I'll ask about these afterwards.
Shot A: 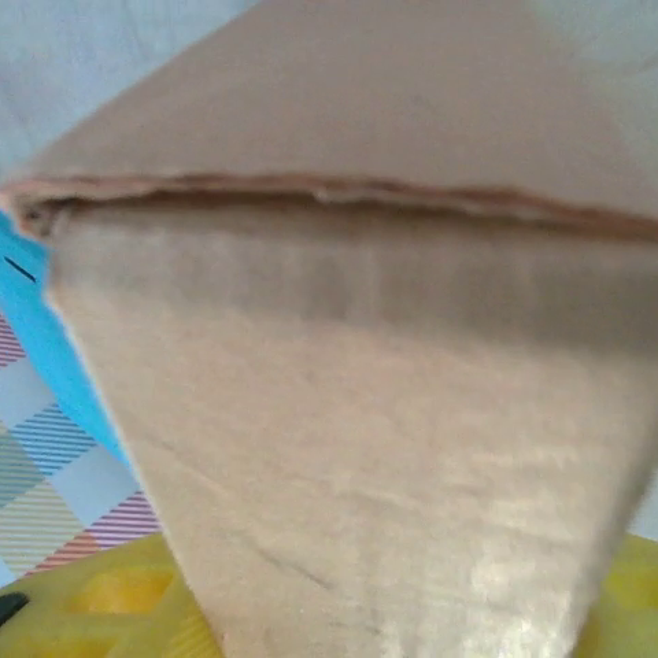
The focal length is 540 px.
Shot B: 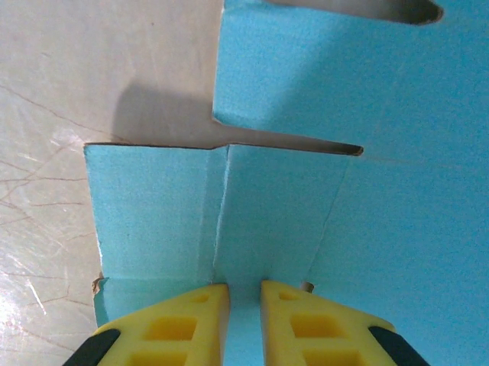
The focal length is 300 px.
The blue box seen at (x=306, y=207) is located 4 centimetres from the end effector's fingertips.
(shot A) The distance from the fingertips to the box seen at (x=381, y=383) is 6 centimetres.
